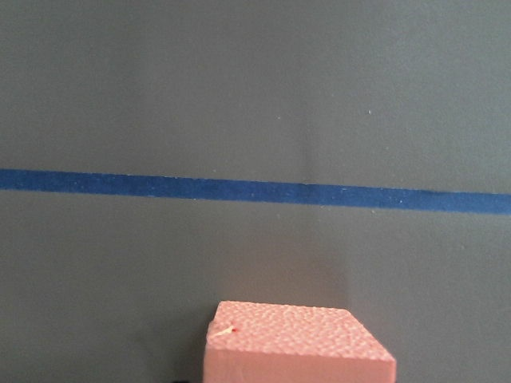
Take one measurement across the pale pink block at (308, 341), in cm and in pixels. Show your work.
Real size ≈ 6.1 cm
Opposite edges: (207, 341), (378, 341)
Size in the image = 378 - 207 = 171 px
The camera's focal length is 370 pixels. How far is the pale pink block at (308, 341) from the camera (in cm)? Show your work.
Distance = focal length · real size / size in the image = 370 · 6.1 / 171 = 13.2 cm
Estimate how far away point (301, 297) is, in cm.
17.4
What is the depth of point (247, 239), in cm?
17.5
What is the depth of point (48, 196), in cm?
17.4
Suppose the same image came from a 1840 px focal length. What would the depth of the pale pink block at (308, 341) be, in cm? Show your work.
Distance = focal length · real size / size in the image = 1840 · 6.1 / 171 = 65.6 cm
